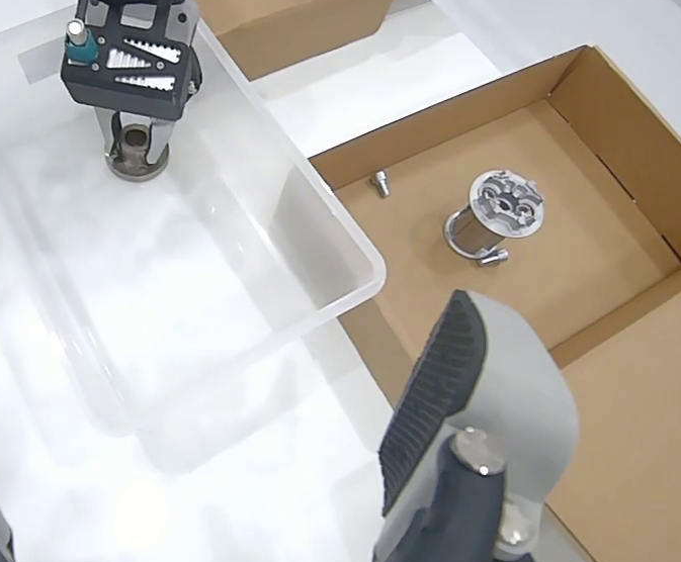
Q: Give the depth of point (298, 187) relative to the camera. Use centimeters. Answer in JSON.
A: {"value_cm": 34.8}
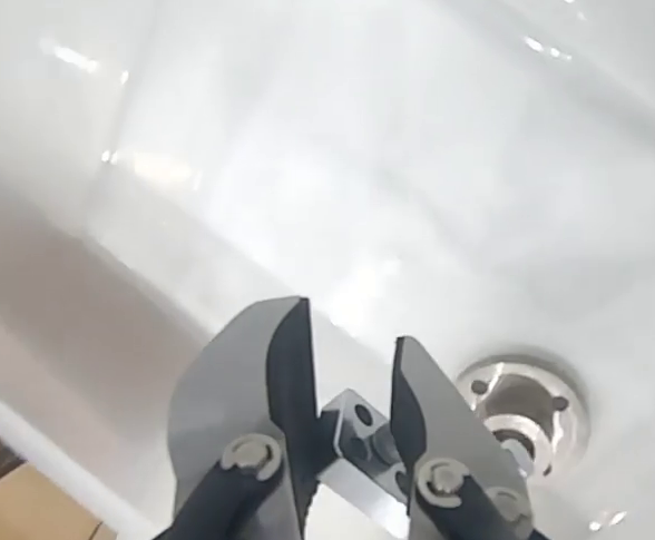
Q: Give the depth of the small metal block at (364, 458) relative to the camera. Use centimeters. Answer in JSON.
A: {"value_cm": 12.7}
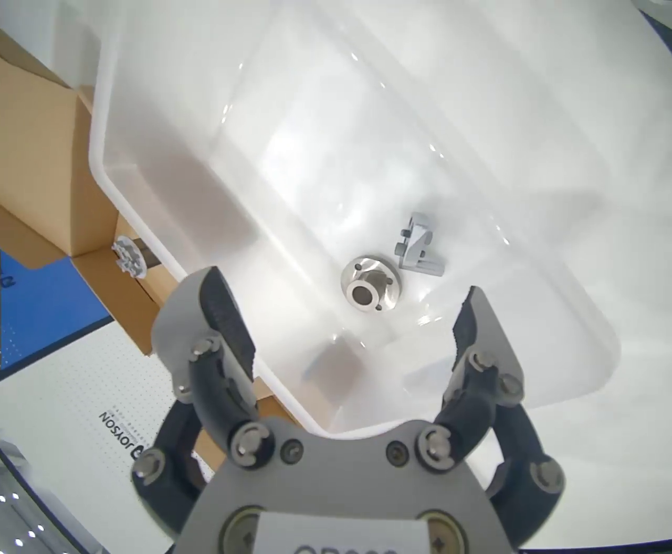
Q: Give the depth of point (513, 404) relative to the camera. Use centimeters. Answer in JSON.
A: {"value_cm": 7.6}
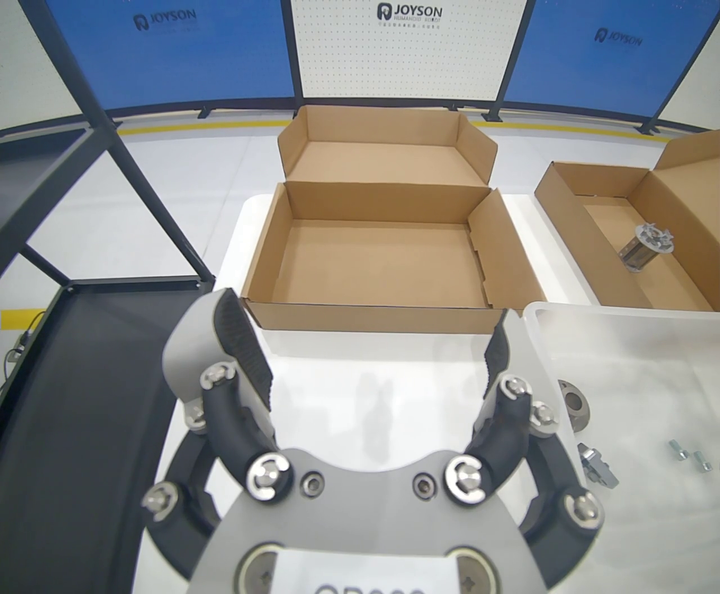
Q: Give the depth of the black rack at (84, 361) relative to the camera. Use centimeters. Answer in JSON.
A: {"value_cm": 49.3}
